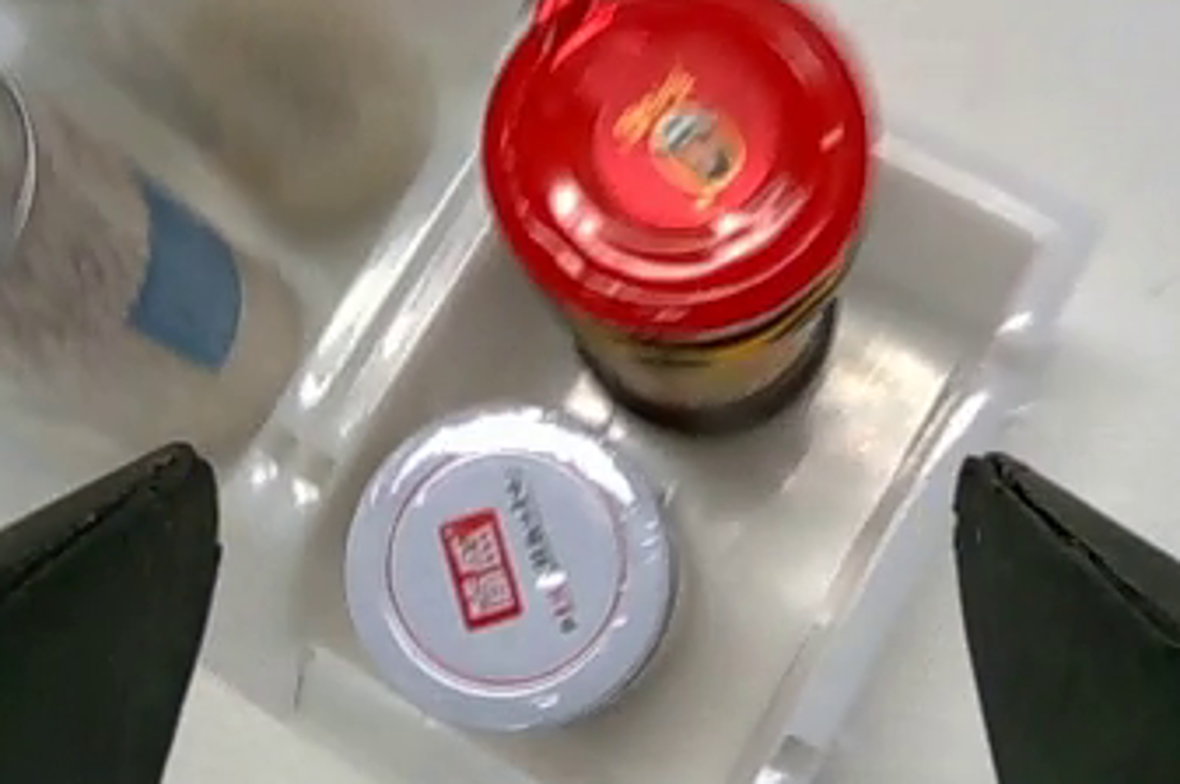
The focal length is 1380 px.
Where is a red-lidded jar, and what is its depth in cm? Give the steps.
Pixel: (677, 117)
Opposite edges: (485, 155), (859, 230)
Apparent size = √((859 − 485)² + (230 − 155)²) = 381 px
Actual size ≈ 6.3 cm
Depth = focal length × actual size ÷ apparent size = 1380 × 6.3 ÷ 381 = 22.8 cm
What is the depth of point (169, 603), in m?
0.137
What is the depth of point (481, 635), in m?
0.249
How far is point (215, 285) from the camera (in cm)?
31.4
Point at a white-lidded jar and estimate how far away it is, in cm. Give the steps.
Pixel: (512, 558)
Opposite edges: (348, 568), (677, 568)
Apparent size = 677 − 348 = 329 px
Actual size ≈ 6.1 cm
Depth = focal length × actual size ÷ apparent size = 1380 × 6.1 ÷ 329 = 25.6 cm
